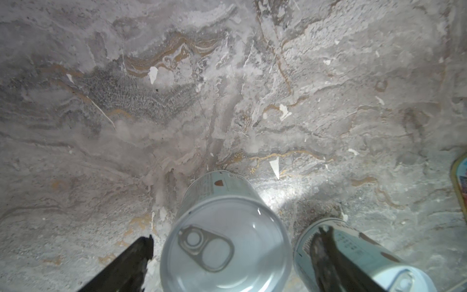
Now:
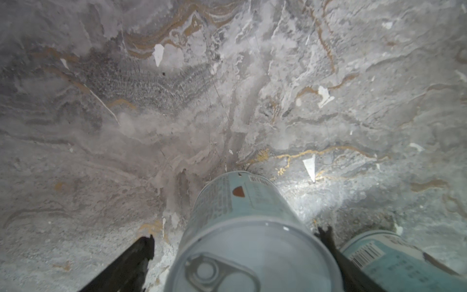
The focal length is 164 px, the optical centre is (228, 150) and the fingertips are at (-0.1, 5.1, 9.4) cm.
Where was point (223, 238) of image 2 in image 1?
[207, 212]
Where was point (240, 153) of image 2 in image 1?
[219, 155]
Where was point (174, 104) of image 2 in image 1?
[165, 115]
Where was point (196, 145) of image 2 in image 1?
[183, 149]
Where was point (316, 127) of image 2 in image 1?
[279, 135]
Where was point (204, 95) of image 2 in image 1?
[190, 108]
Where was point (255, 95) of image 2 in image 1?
[231, 110]
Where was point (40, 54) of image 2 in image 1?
[48, 69]
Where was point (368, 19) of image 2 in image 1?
[314, 57]
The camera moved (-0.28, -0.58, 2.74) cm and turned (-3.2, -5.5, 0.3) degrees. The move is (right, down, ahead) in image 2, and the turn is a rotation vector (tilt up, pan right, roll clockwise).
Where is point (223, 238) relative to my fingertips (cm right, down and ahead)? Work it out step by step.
Same point in image 1: (207, 212)
Lens distortion: small
Without the rotation = (207, 212) rotated by (3.2, 5.5, -0.3) degrees = (223, 201)
Disparity in y = 201 - 238 = -37 px
Pixels from centre = 201 - 150 = 51 px
Depth = (focal length * move down - pixels from centre * move ahead) / disparity = (164 * (-0.58) - 51 * 2.74) / (-37) = (-95.12 - 139.74) / (-37) = -234.86 / (-37) = 6.3 cm
Right of the camera: about -0.2 cm
Down from the camera: about 3.2 cm
Offset = (right, down, depth) - fingertips = (-0.2, 3.2, 6.3) - (-0.1, 5.1, 9.4) = (-0.1, -1.9, -3.1) cm
Would closing now pinch that exact spot? no
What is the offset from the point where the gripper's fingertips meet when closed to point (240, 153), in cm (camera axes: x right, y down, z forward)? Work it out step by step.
Same point in image 1: (219, 155)
Lens distortion: small
Without the rotation = (219, 155) rotated by (3.2, 5.5, -0.3) degrees = (235, 146)
Disparity in y = 146 - 153 = -7 px, too small to triangulate
Estimated depth: about 12.1 cm
Right of the camera = (x - centre x) * depth / focal length = (240 - 228) * 12.1 / 164 = 0.9 cm
Down from the camera = (y - centre y) * depth / focal length = (153 - 150) * 12.1 / 164 = 0.2 cm
Offset = (right, down, depth) - fingertips = (0.9, 0.2, 12.1) - (-0.1, 5.1, 9.4) = (1.0, -4.9, 2.7) cm
Would closing now pinch that exact spot? no
